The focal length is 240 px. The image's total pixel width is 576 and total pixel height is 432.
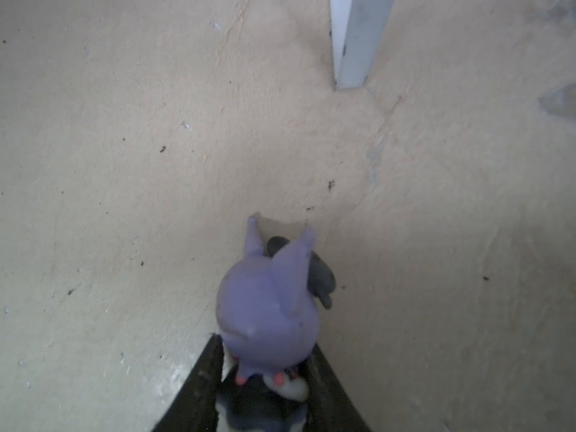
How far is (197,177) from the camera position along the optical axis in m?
0.11

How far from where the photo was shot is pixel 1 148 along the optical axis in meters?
0.12

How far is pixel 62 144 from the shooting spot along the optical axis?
12.0 centimetres

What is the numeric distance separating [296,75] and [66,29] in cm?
14.3

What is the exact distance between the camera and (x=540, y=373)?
0.10m

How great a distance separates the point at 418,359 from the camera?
0.10 metres

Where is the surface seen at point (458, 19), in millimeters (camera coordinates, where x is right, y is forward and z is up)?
(74, 114, 81)

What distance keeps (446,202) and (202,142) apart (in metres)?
0.11

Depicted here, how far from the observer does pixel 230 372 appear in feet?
0.27

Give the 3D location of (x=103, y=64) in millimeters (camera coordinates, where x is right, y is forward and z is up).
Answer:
(-104, 125, 80)

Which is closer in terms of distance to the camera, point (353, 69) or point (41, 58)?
point (353, 69)

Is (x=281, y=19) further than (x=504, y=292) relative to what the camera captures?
Yes

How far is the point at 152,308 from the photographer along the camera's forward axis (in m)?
0.11

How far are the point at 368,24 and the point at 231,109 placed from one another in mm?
65

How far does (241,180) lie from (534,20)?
0.14m

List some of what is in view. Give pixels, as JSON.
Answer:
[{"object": "lilac eared toy", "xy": [268, 309]}]

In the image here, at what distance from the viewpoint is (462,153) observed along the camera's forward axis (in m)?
0.11
